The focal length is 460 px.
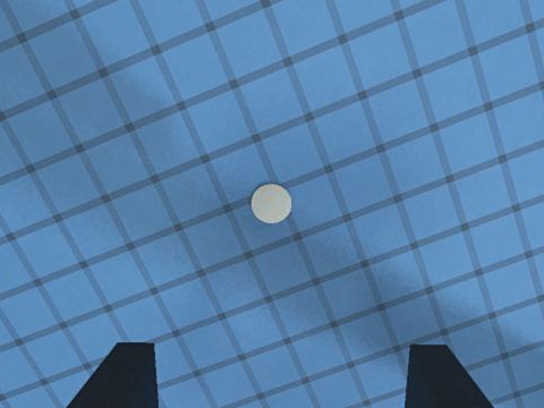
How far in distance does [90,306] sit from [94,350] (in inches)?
1.06

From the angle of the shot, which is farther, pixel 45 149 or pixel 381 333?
pixel 381 333

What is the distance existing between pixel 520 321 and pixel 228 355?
162mm

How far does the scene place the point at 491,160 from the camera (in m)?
0.223

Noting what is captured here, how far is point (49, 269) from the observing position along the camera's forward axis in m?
0.245

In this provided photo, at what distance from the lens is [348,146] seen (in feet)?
0.733

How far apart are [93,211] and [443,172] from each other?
17.7cm

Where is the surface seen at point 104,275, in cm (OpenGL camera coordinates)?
(-8.8, -3.8, -24.5)

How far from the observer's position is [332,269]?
0.241 meters

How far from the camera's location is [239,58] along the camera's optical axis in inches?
8.42

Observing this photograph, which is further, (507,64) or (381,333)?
(381,333)

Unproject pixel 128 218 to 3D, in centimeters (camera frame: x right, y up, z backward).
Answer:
(-7.3, -0.7, -23.6)

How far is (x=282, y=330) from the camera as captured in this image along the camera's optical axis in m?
0.251

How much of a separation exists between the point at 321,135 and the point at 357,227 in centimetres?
5.1

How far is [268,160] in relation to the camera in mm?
226

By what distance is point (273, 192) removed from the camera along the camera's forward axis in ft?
0.749
